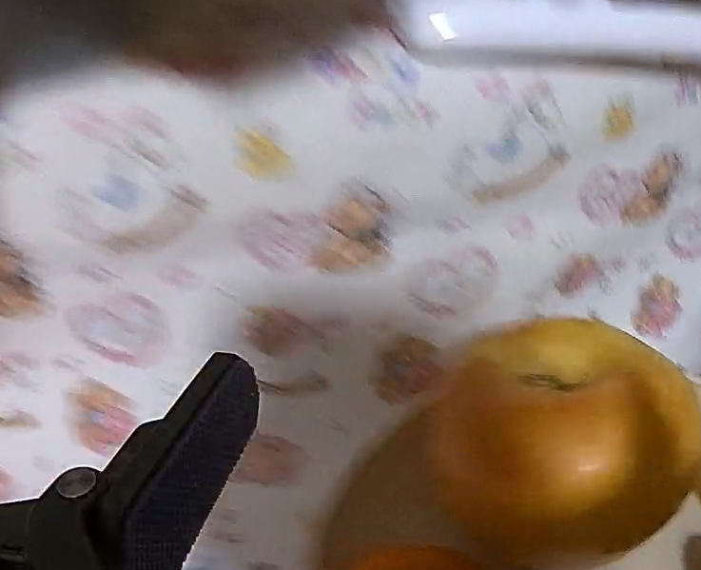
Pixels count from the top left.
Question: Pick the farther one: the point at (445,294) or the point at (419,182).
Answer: point at (445,294)

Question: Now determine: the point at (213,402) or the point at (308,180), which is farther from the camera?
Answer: point at (308,180)

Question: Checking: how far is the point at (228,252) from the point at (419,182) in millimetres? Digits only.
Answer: 72

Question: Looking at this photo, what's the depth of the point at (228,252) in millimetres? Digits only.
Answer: 203

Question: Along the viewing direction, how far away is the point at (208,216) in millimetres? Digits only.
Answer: 193

